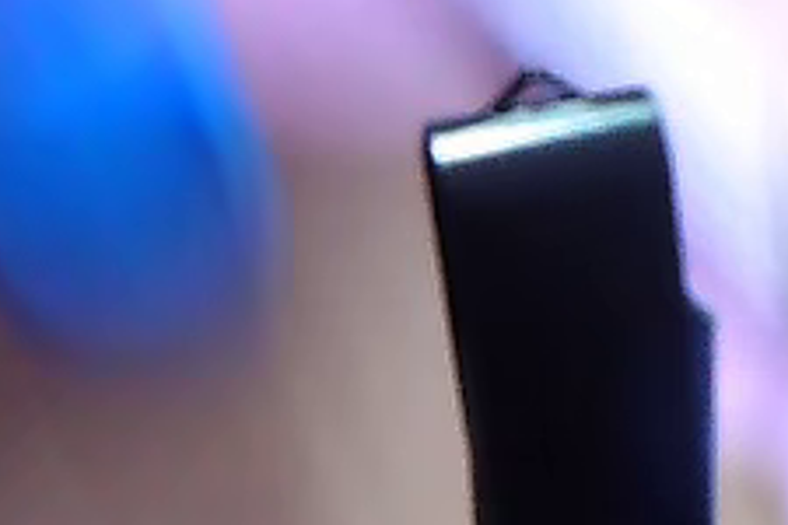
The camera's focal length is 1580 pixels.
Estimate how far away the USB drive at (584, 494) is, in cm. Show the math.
Physical size ≈ 1.8 cm
Opposite edges: (474, 506), (714, 481)
Size in pixels = √((714 − 474)² + (506 − 481)²) = 241 px
Distance = focal length × physical size ÷ size in pixels = 1580 × 1.8 ÷ 241 = 11.8 cm
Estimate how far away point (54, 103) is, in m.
0.179
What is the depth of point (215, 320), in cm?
22.0
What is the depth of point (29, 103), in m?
0.180
